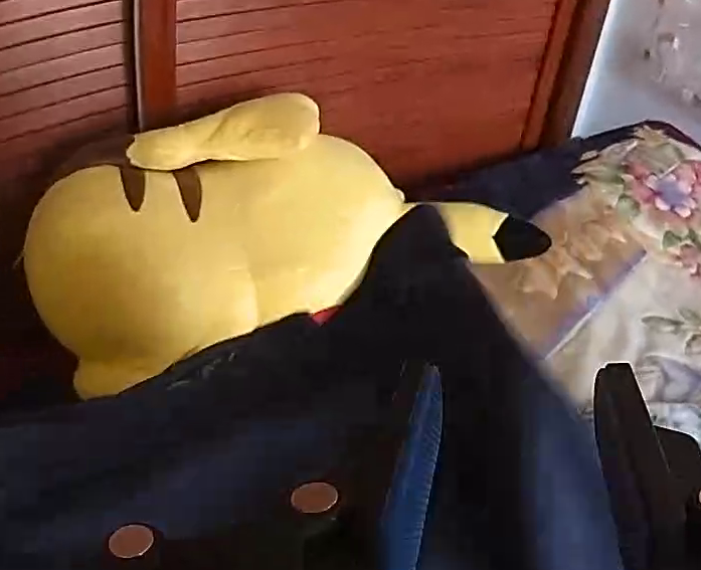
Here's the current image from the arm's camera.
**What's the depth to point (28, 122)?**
It's about 476 millimetres away.

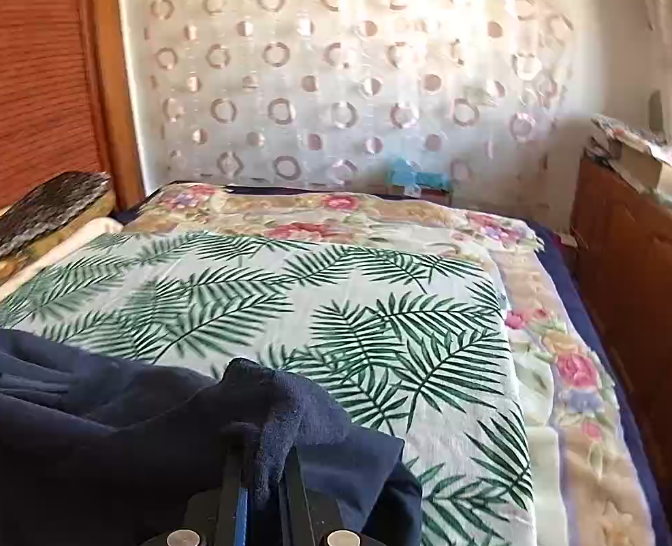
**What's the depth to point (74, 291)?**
It's about 418 millimetres away.

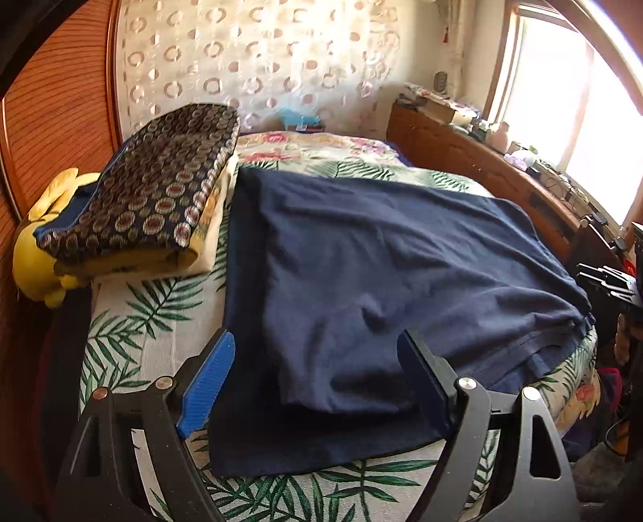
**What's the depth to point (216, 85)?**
It's about 1333 millimetres away.

